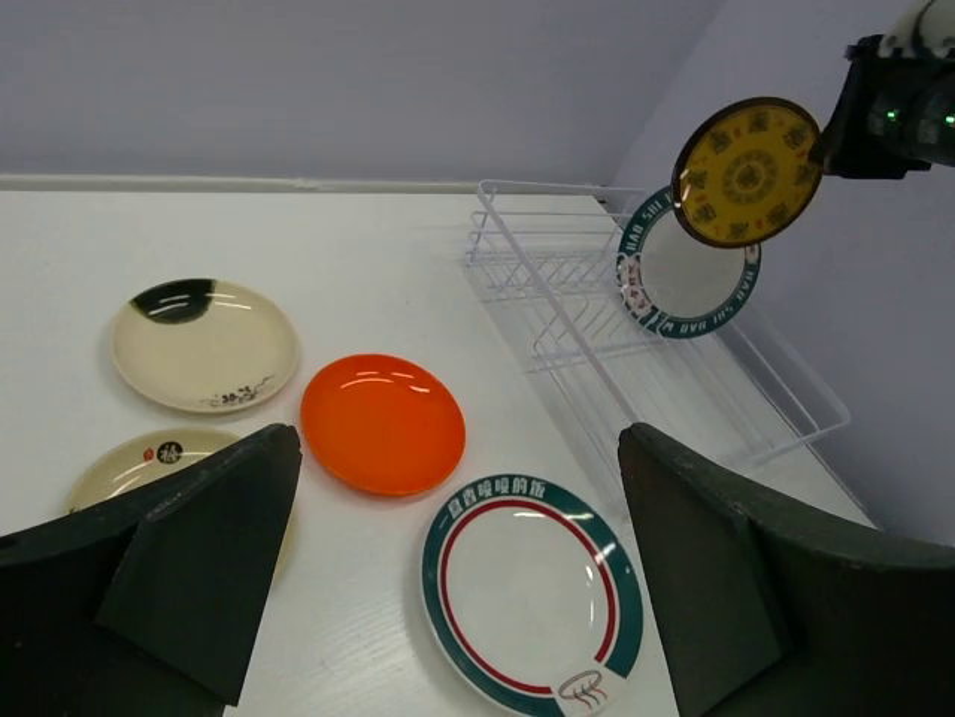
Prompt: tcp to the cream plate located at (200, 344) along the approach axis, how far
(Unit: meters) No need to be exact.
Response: 0.25 m forward.

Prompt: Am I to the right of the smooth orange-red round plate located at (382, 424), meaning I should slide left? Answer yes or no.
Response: Yes.

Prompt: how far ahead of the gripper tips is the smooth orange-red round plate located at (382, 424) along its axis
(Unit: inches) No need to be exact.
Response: About 8 in along the axis.

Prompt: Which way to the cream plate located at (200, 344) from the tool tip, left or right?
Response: My answer: left.

